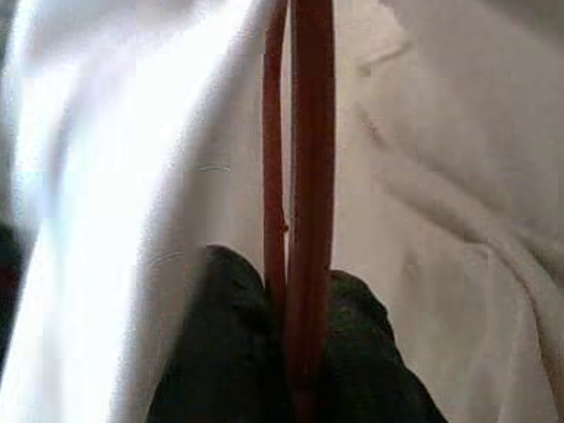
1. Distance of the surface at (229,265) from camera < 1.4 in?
no
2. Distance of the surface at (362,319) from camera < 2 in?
no
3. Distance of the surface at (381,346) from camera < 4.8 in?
yes
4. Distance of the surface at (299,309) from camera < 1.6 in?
no
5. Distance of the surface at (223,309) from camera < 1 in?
no
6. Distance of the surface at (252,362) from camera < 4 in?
yes
